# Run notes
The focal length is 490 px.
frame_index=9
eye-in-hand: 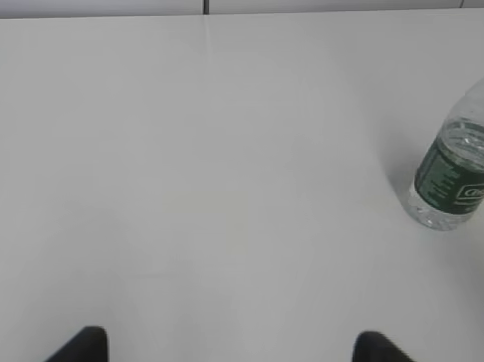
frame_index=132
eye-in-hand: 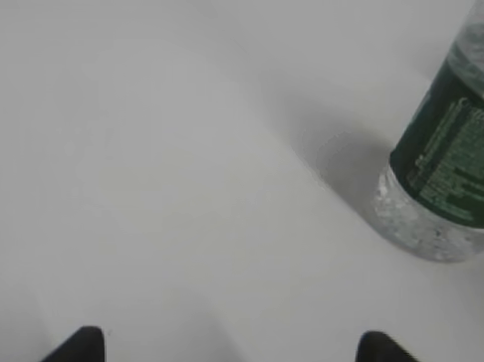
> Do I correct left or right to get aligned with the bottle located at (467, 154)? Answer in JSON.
{"estimate": "right"}
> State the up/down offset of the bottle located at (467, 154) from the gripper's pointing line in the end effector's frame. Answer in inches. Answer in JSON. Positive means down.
{"down_in": -1.5}
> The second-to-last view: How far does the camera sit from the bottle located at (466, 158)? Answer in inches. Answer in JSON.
{"estimate_in": 13.6}
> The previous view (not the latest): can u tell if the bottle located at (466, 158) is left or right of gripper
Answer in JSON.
{"estimate": "right"}
